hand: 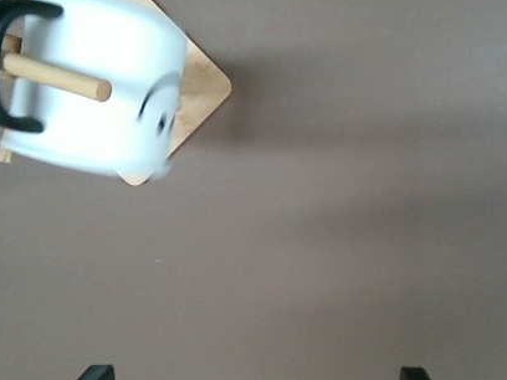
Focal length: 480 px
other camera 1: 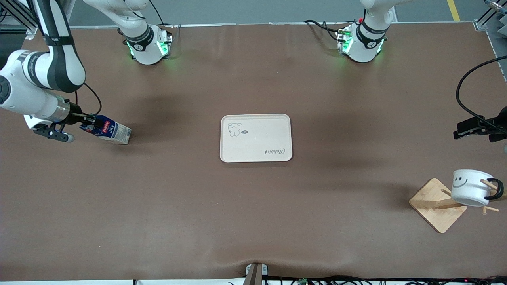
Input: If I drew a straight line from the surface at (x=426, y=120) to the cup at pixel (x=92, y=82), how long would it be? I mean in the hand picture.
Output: 41.2cm.
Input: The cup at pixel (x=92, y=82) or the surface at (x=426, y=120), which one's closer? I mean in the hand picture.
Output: The cup at pixel (x=92, y=82).
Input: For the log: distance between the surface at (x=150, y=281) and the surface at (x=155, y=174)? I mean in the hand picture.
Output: 12.7cm.
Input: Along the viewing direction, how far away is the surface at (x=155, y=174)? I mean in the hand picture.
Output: 55.6cm.
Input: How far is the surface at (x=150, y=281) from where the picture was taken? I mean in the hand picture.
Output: 57.4cm.
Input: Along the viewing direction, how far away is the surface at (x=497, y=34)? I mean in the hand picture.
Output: 51.0cm.
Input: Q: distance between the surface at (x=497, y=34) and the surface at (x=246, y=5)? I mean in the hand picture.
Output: 27.4cm.
